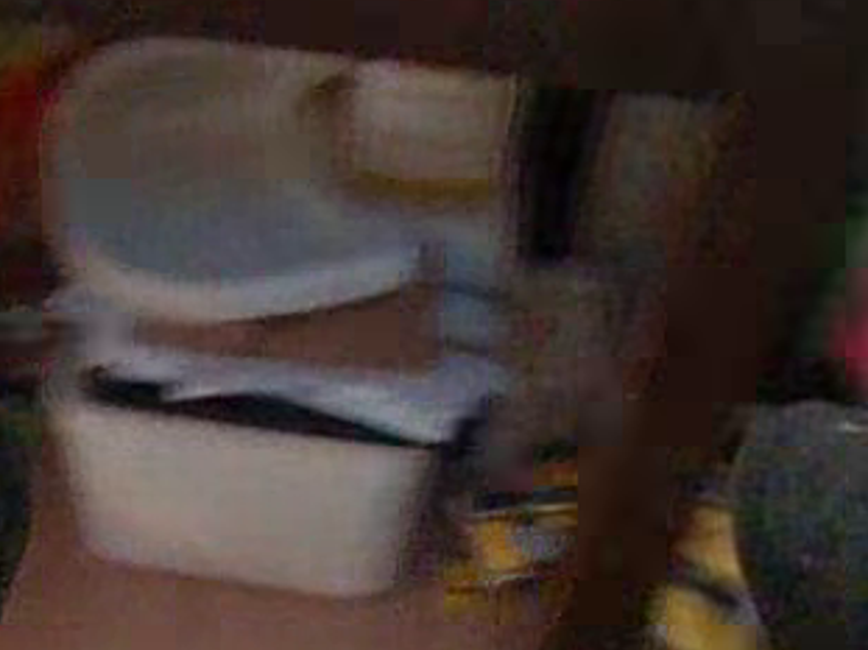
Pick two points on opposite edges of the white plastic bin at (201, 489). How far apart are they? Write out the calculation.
True size ~ 28.6 cm
Endpoints: (66, 459), (409, 535)
Size in the image = sqrt((409 - 66)**2 + (535 - 459)**2) = 351 px
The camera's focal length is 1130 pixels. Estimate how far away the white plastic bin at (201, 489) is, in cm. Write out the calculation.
Depth = focal length * true size / size in the image = 1130 * 28.6 / 351 = 92.1 cm
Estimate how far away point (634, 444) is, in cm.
58.0
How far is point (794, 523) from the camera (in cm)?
9.1
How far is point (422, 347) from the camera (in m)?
0.87
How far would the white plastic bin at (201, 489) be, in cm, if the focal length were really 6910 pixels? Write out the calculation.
Depth = focal length * true size / size in the image = 6910 * 28.6 / 351 = 563.0 cm
